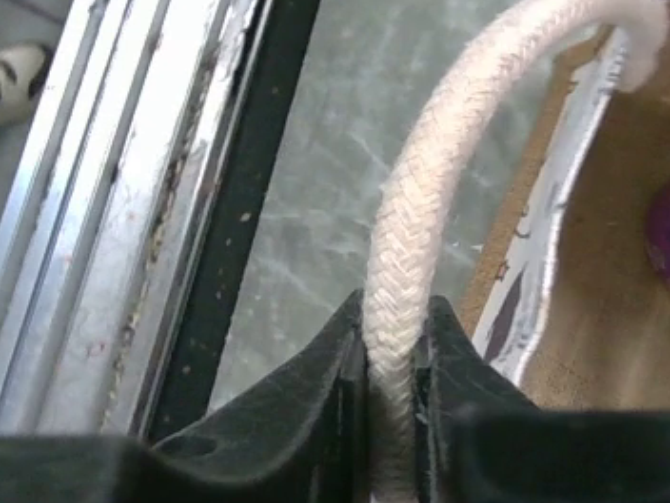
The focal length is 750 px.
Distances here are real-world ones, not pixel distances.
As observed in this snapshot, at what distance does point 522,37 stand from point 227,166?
277mm

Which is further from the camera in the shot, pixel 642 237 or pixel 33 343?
pixel 33 343

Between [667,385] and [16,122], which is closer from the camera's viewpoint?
[667,385]

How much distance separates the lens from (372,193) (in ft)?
1.167

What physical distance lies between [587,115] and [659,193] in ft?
0.446

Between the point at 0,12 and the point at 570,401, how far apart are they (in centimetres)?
121.0

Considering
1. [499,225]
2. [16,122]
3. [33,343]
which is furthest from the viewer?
[16,122]

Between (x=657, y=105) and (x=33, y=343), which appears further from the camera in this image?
(x=33, y=343)

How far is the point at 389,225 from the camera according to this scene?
0.373ft

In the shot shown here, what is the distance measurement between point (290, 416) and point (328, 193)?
0.277 metres

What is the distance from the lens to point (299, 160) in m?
0.362

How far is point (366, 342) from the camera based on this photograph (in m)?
0.114

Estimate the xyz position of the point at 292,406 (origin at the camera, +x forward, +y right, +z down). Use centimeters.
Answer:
(8.8, -0.5, 1.8)

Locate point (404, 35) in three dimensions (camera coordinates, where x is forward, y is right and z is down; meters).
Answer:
(0.362, 0.034, -0.106)

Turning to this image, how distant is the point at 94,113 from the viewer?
0.378m

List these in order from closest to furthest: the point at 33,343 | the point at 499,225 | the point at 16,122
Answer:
the point at 499,225 → the point at 33,343 → the point at 16,122

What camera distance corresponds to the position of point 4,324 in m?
0.372

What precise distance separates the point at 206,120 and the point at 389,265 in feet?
0.903

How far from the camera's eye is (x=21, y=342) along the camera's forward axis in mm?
371

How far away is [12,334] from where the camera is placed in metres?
0.370

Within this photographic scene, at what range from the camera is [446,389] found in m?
0.092

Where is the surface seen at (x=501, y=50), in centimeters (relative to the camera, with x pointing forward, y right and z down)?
(11.7, 2.7, -3.2)

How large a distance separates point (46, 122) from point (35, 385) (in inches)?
4.91
